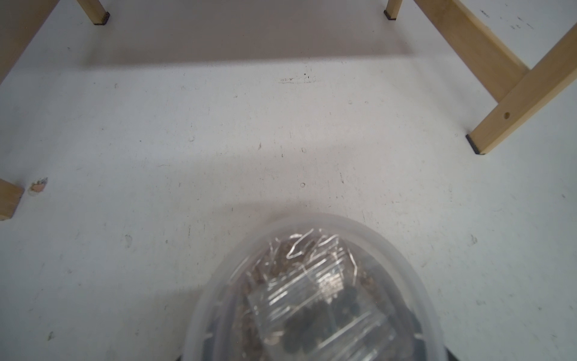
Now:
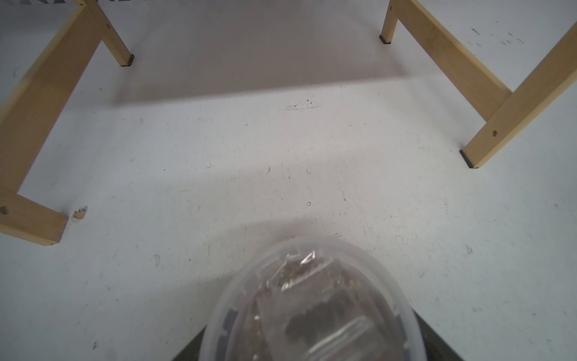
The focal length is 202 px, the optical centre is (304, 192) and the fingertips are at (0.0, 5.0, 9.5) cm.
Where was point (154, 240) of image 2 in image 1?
[126, 218]
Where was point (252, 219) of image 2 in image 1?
[239, 199]
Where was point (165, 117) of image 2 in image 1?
[144, 83]
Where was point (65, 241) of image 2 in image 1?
[19, 216]
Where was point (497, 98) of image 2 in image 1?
[513, 76]
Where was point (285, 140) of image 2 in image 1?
[279, 115]
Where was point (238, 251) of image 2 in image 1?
[222, 233]
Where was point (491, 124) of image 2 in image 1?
[504, 105]
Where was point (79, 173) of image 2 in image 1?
[39, 141]
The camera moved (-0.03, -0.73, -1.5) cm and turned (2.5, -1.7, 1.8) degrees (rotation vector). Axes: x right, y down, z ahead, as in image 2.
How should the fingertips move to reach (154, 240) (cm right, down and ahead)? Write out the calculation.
Same point in image 1: (126, 218)
Lens distortion: small
Without the rotation = (126, 218) rotated by (-2.5, 1.7, -1.8) degrees = (136, 232)
Disparity in x = 136 - 154 = -18 px
Pixels from centre = 136 - 304 = -168 px
Depth = (focal length * move right - pixels from centre * move ahead) / disparity = (202 * (-0.03) - (-168) * (-1.5)) / (-18) = (-6.06 - 252) / (-18) = -258.06 / (-18) = 14.3 cm
Right of the camera ≈ -10.7 cm
Down from the camera ≈ 3.2 cm
Offset = (right, down, depth) - fingertips = (-10.7, 3.2, 14.3) - (0.0, 5.0, 9.5) = (-10.7, -1.8, 4.8) cm
Between the fingers? no
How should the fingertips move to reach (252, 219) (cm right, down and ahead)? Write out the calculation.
Same point in image 1: (239, 199)
Lens distortion: small
Without the rotation = (239, 199) rotated by (-2.5, 1.7, -1.8) degrees = (246, 210)
Disparity in y = 210 - 219 = -9 px, too small to triangulate
Depth ≈ 15.4 cm
Right of the camera = (x - centre x) * depth / focal length = (252 - 304) * 15.4 / 202 = -4.0 cm
Down from the camera = (y - centre y) * depth / focal length = (219 - 192) * 15.4 / 202 = 2.1 cm
Offset = (right, down, depth) - fingertips = (-4.0, 2.1, 15.4) - (0.0, 5.0, 9.5) = (-4.0, -2.9, 5.9) cm
Between the fingers? no
